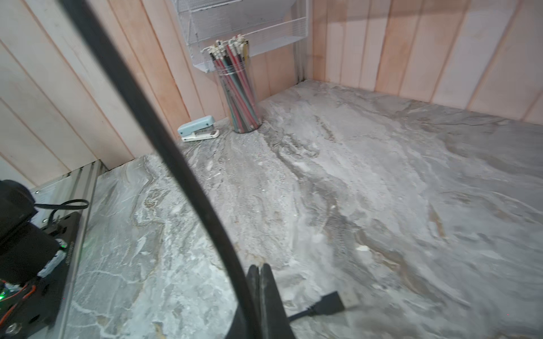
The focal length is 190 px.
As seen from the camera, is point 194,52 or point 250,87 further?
point 194,52

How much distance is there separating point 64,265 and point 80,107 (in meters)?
0.380

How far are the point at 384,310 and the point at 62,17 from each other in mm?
720

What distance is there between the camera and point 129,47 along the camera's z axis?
480 mm

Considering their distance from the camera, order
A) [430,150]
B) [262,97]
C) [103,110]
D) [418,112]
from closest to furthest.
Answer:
[430,150] → [418,112] → [103,110] → [262,97]

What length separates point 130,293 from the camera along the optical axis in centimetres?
23.7

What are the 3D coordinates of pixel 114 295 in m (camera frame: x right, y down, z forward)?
(-0.180, 0.153, 0.240)

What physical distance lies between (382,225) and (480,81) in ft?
1.248

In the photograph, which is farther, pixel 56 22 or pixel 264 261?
pixel 56 22

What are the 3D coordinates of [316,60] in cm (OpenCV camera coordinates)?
(21.0, -35.3, 67.6)

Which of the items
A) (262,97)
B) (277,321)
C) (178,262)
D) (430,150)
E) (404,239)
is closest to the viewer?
(277,321)

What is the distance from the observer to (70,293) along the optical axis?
25.3 centimetres

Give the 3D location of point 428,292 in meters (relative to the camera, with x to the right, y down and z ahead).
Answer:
(0.161, 0.112, 0.179)

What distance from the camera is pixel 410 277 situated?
19.0cm

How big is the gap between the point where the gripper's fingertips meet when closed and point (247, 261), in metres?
0.156

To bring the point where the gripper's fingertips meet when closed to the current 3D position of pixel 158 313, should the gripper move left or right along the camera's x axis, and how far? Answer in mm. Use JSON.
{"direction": "left", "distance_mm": 110}

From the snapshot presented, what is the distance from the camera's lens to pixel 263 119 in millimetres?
525

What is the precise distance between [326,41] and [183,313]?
734 millimetres

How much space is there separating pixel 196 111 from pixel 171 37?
0.640 ft

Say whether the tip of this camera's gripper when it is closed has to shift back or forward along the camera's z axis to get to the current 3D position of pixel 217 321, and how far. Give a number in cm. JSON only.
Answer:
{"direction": "forward", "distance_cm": 10.2}

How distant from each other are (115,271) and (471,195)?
481 millimetres

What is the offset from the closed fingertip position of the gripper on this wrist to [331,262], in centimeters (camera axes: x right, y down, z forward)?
(8.5, 5.3, 12.1)

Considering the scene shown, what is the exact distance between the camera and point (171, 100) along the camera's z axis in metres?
0.578

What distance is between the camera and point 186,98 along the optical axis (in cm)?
59.7

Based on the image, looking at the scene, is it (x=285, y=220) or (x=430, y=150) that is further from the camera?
(x=430, y=150)

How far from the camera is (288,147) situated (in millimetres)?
400

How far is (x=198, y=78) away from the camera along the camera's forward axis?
1.937ft
